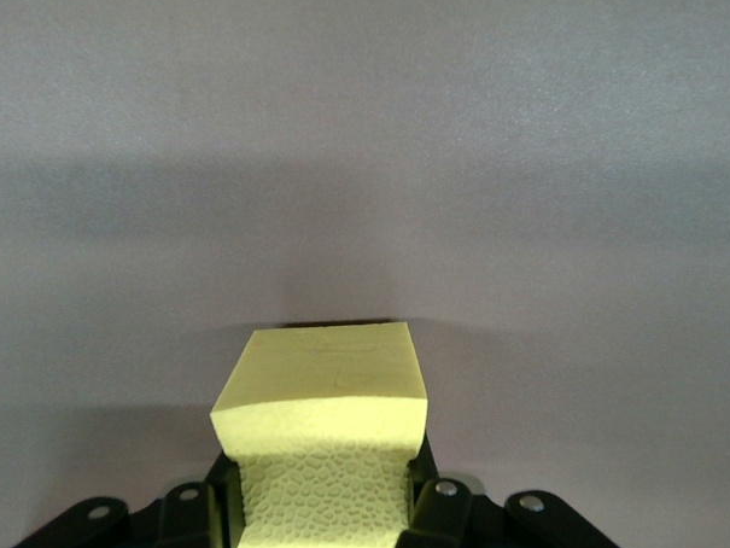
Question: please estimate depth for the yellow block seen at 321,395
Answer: Its depth is about 12.5 centimeters.

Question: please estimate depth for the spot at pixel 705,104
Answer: Its depth is about 17.2 centimeters.

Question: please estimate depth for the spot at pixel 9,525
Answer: Its depth is about 22.0 centimeters.

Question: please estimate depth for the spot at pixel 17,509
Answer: Its depth is about 21.8 centimeters.

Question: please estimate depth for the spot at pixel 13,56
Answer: Its depth is about 16.9 centimeters.

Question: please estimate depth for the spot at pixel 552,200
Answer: Its depth is about 18.1 centimeters.

